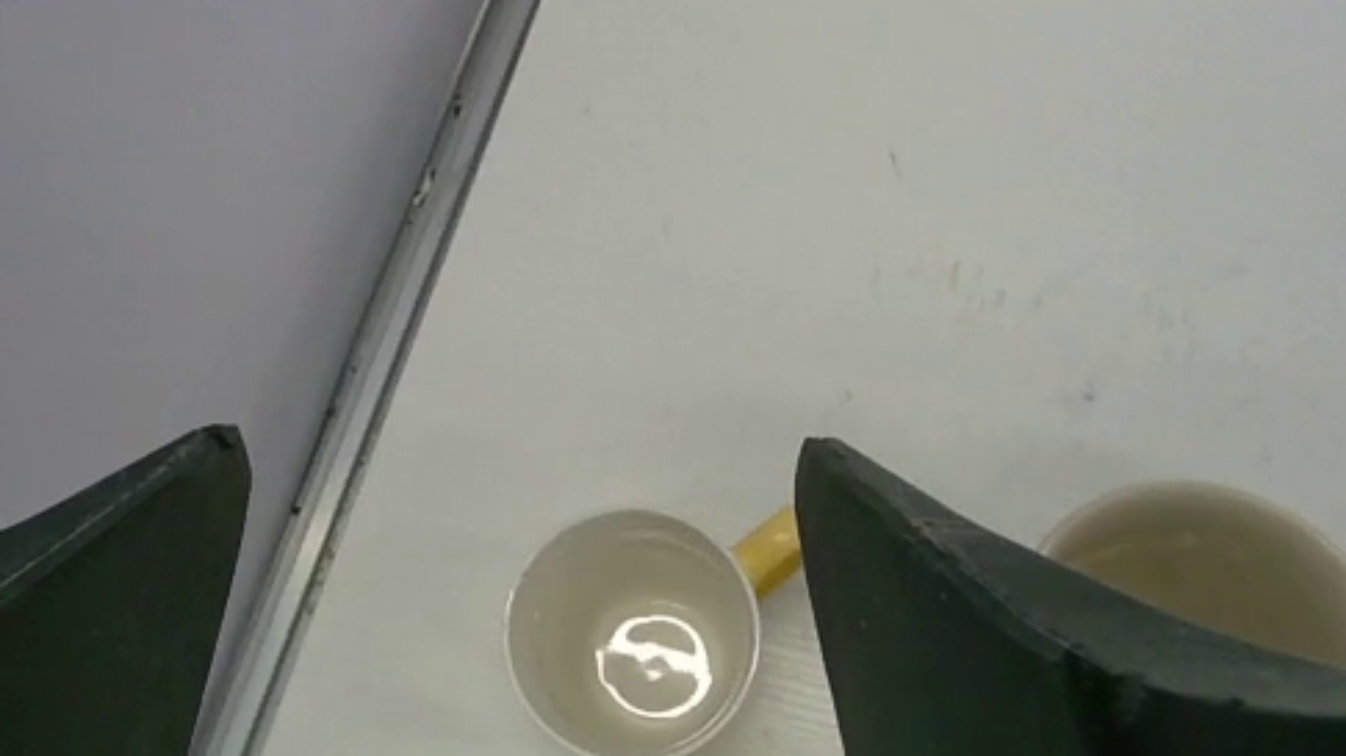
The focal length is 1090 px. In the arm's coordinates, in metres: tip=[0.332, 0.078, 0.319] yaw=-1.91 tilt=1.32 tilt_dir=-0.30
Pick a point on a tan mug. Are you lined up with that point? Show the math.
Tan mug: at (1211, 555)
Where the gripper would land if lowered straight down: (664, 699)
Offset right in the picture ≈ 0.158 m
Offset up in the picture ≈ 0.023 m
Picture right, in the arm's axes = (cos(yaw), sin(yaw)) = (cos(-1.91), sin(-1.91)) = (-0.333, -0.943)
Picture up, in the arm's axes = (-sin(yaw), cos(yaw)) = (0.943, -0.333)
Move = offset right * picture right + offset up * picture up = 0.158 * (-0.333, -0.943) + 0.023 * (0.943, -0.333) = (-0.031, -0.157) m
Target = tip + move = (0.332, 0.078) + (-0.031, -0.157) = (0.301, -0.079) m
Distance to move = sqrt((-0.031)^2 + (-0.157)^2) = 0.160 m
Lined up (within 0.02 m)? 0.160 >= 0.02, so no
